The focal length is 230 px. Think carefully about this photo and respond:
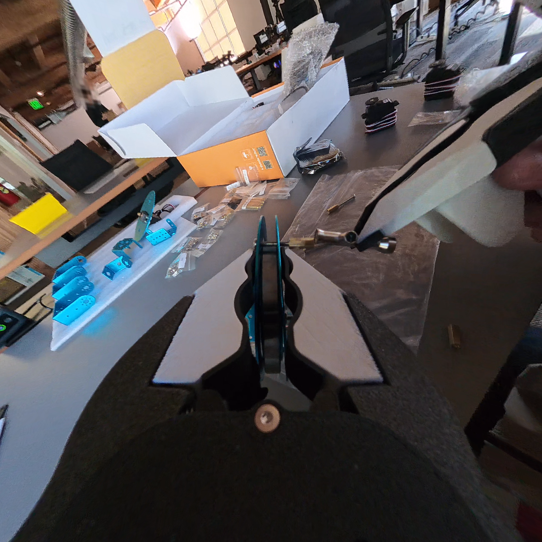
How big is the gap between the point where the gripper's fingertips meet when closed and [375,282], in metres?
0.12

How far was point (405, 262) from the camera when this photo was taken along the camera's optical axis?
0.21 metres

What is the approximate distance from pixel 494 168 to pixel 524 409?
0.795 feet

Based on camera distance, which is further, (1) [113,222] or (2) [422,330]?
(1) [113,222]

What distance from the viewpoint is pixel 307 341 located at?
0.07 metres

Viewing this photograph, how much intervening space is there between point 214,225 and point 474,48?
347.6 cm

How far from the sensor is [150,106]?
73.6 cm

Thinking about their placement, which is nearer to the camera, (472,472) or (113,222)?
(472,472)

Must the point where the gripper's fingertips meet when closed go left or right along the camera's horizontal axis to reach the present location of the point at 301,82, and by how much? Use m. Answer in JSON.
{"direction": "right", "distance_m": 0.065}

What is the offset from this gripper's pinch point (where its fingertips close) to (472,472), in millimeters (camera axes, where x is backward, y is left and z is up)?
(106, -42, -56)

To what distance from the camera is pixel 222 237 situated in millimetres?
383

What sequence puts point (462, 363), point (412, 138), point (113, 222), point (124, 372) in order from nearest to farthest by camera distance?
point (124, 372) < point (462, 363) < point (412, 138) < point (113, 222)

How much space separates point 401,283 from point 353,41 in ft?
7.73

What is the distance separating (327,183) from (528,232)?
0.764 feet

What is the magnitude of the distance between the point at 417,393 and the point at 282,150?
0.42 m

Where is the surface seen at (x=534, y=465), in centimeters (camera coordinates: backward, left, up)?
(-18.1, -21.0, -15.5)

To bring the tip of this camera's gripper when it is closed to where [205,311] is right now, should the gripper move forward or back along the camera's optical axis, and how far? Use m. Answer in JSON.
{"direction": "back", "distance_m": 0.067}

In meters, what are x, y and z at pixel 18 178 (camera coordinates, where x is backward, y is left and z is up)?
(-3.345, 3.718, 1.360)

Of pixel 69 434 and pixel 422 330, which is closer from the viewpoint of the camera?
pixel 422 330

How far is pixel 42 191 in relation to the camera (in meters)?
3.73

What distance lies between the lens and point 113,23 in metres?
0.90

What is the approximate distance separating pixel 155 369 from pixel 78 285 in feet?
1.62

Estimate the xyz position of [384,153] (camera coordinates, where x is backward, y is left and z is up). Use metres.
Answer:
(-0.342, -0.171, 0.176)

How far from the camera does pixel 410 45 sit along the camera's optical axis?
291.0cm

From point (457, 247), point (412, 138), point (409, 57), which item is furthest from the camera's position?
point (409, 57)

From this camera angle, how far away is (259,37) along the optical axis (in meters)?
4.45

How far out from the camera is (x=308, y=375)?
0.07m
